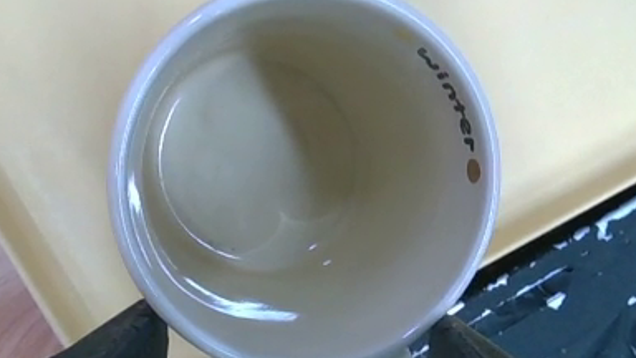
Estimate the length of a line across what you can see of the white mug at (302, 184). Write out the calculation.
Real span ≈ 7.7 cm
Endpoints: (117, 123), (486, 246)
Span in the image = √((486 - 117)² + (246 - 123)²) = 389 px
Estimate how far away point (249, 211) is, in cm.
18.6
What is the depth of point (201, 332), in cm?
12.6
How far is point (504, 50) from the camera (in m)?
0.230
